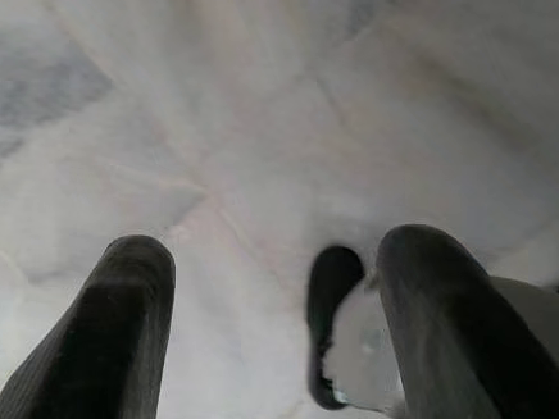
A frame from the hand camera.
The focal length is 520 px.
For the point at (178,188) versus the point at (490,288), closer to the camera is the point at (490,288).
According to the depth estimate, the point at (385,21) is 63.6 cm from the camera.
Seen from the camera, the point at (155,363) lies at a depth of 7.9 cm.
